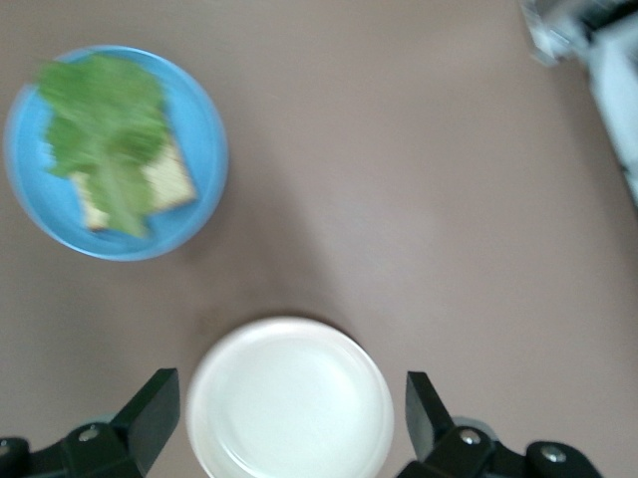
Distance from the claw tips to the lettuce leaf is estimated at 0.305 metres.
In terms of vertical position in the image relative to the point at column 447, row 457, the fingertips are further up.
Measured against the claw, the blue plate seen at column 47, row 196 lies left.
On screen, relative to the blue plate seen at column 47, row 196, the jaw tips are lower.
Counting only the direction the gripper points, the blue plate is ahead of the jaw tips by 0.216 metres.
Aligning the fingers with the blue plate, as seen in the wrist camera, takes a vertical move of 0.078 metres up.
